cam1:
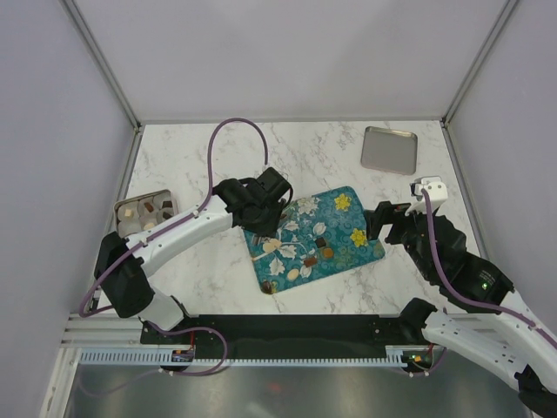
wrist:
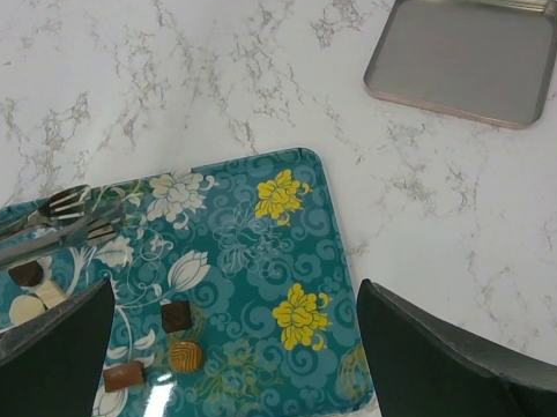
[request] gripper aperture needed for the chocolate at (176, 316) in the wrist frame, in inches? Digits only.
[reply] 1.1
